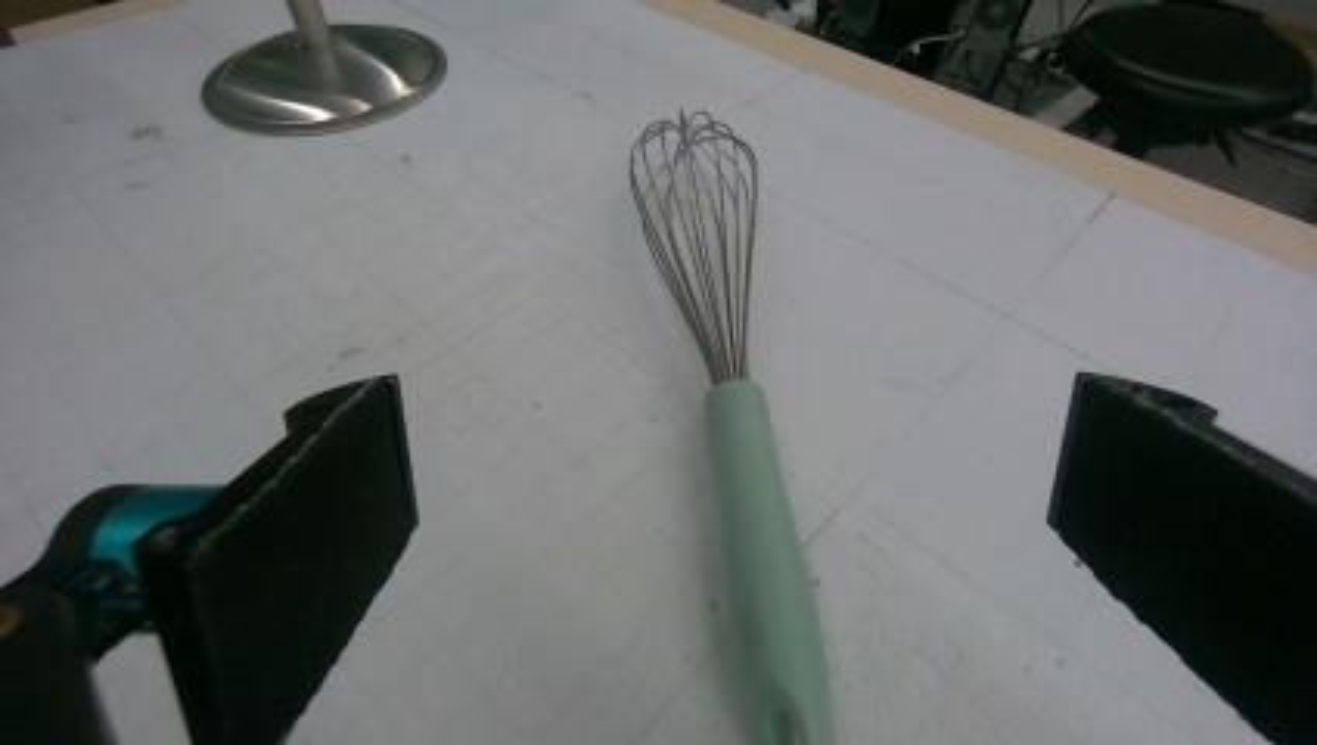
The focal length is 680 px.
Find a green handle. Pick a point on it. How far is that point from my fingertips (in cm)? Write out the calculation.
Where the fingertips would meet: at (711, 411), depth ≈ 11.2 cm
Green handle: at (774, 609), depth ≈ 18.3 cm
Forward = object depth - fingertip depth = 18.3 - 11.2 = 7.1 cm
Right of the fingertips ≈ 2.3 cm
Down from the fingertips ≈ 5.8 cm
Total distance = √(forward² + right² + down²) = √(7.1² + 2.3² + 5.8²) = 9.5 cm
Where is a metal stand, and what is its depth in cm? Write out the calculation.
Pixel: (327, 79)
Opposite edges: (218, 66), (445, 66)
Span in pixels = 445 - 218 = 227 px
Actual span ≈ 14.0 cm
Depth = focal length × actual span / span in pixels = 680 × 14.0 / 227 = 41.9 cm
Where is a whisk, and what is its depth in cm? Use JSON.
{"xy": [694, 162], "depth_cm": 36.7}
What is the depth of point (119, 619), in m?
0.057
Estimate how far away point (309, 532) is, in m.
0.067
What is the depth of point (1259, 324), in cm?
29.2
